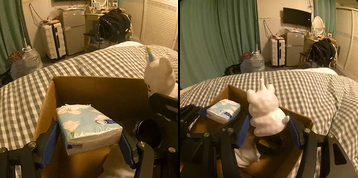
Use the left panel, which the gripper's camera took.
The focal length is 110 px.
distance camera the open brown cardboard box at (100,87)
6.1 in.

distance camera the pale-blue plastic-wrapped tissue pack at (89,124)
3.5 in.

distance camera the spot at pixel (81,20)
62.5 in.

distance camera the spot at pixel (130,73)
11.9 in.

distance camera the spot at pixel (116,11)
43.7 in.

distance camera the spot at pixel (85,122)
3.6 in.

